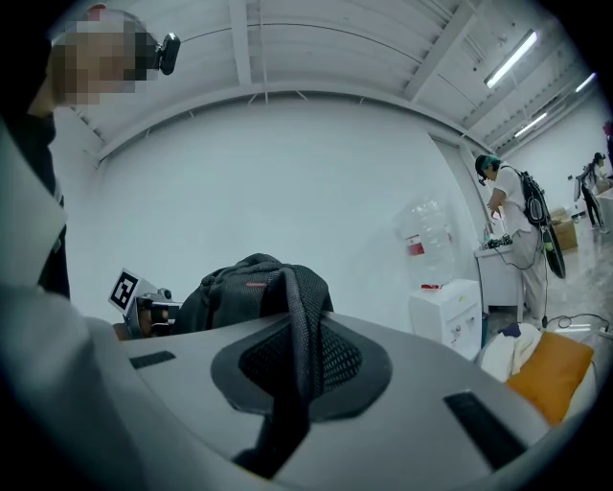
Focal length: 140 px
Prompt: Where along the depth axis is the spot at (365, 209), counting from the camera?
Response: 0.908 meters

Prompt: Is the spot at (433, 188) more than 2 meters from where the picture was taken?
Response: No

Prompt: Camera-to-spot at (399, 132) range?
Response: 1.196 meters

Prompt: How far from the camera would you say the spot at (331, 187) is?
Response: 0.912 meters

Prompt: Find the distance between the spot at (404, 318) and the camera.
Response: 0.779 meters

